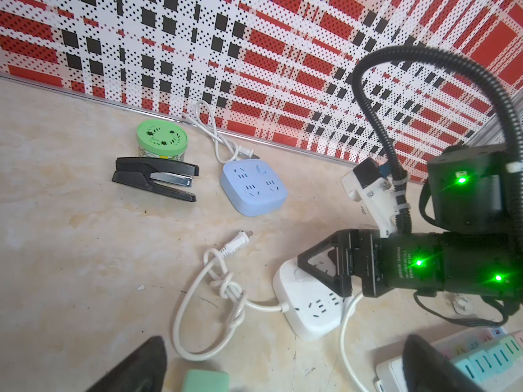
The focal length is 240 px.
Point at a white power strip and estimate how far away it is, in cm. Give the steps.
Position in the image: (313, 314)
Endpoints: (273, 279), (337, 326)
Size in the image = √((337 − 273)² + (326 − 279)²) = 79 px
Physical size ≈ 9.8 cm
Distance from the camera = focal length × physical size / size in the image = 240 × 9.8 / 79 = 29.8 cm
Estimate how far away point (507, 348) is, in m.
0.331
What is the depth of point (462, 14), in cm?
48.1
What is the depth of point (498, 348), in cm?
32.3
